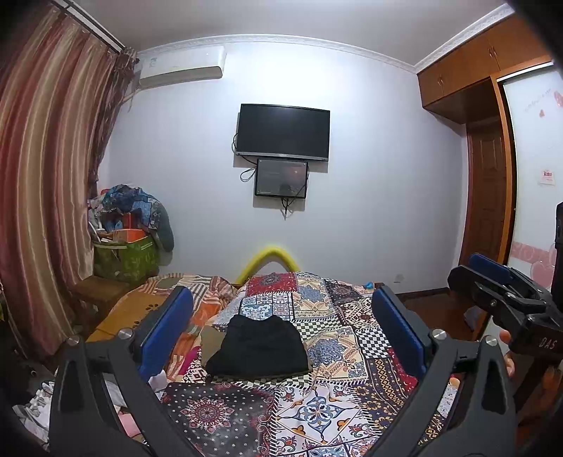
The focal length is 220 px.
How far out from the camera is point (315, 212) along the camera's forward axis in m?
1.756

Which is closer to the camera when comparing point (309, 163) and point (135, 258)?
point (135, 258)

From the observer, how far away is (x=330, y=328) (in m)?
0.682

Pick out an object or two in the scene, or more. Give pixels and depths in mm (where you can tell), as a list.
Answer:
- striped curtain (42, 176)
- patchwork bedspread (334, 355): 515 mm
- TV (283, 132): 1563 mm

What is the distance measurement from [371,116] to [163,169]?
188.2cm

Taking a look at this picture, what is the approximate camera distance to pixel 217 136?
161.0 cm

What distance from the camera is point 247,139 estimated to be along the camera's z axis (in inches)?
61.30

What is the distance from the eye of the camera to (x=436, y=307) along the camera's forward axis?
170.4 cm

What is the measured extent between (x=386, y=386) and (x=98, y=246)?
1.838 metres

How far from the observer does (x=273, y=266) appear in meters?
1.789

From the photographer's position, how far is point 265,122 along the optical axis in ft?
5.066

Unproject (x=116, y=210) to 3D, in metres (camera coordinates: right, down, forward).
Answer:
(-1.291, -0.133, 1.312)

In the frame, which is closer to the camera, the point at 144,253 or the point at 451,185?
the point at 144,253

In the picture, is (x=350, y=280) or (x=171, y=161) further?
(x=350, y=280)

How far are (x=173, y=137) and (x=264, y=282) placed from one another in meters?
1.464

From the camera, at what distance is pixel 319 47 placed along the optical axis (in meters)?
1.508

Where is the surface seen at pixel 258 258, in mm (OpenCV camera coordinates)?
(-198, 259, 1748)

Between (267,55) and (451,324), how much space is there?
2.959m
